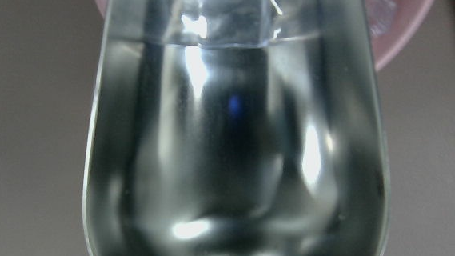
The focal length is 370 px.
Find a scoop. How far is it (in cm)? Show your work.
Pixel: (235, 181)
Edge pixels: (85, 172), (387, 172)
Apparent size = 387 - 85 = 302 px
Real size ≈ 11.2 cm
Distance = focal length · real size / apparent size = 370 · 11.2 / 302 = 13.7 cm
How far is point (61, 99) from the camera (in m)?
0.309
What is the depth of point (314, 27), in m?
0.168
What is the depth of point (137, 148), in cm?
15.6
